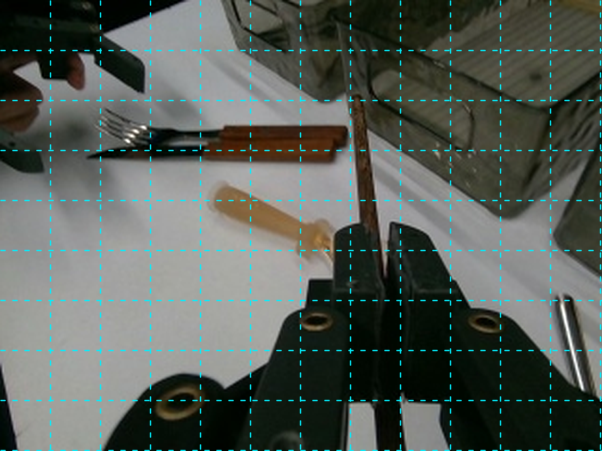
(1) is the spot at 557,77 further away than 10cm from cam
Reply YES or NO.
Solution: YES
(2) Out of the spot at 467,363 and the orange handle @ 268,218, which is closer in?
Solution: the spot at 467,363
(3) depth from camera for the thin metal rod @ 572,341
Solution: 17.5cm
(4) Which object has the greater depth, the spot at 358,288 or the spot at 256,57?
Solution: the spot at 256,57
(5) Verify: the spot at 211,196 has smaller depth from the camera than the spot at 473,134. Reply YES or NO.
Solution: NO
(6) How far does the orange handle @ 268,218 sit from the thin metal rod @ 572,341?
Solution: 16.9cm
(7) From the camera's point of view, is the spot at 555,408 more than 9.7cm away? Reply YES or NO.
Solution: NO
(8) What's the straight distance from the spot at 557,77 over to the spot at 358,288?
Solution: 31.0cm
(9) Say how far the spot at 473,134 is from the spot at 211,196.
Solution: 17.4cm
